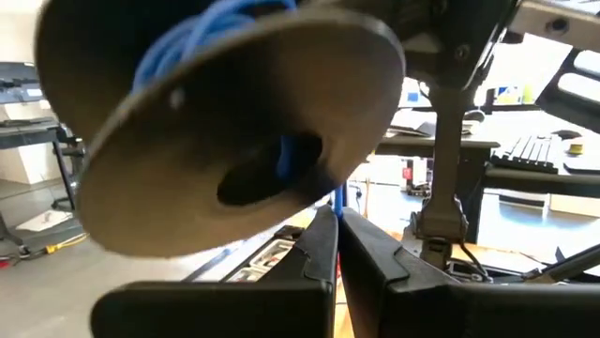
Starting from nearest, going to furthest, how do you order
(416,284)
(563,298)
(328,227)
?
(563,298)
(416,284)
(328,227)

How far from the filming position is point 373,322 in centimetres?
6.4

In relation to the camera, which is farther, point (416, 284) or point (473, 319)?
point (416, 284)

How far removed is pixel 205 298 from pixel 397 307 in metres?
0.03

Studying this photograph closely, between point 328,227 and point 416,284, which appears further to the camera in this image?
point 328,227

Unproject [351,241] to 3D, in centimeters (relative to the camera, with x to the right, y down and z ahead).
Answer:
(1.3, 1.8, 8.0)

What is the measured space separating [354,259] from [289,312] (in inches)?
1.74

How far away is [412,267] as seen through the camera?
0.06 metres

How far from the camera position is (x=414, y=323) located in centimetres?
4.4

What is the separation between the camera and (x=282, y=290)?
0.04 meters

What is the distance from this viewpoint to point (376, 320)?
0.06 m

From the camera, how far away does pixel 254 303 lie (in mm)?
35

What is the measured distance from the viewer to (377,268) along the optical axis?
0.06 metres

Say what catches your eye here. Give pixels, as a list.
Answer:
- thin blue cord (338, 195)
- spool (234, 141)

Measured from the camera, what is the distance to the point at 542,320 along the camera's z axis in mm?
34

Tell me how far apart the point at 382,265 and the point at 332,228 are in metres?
0.02

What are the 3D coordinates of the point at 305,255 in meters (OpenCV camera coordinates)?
(0.001, 0.019, 0.069)
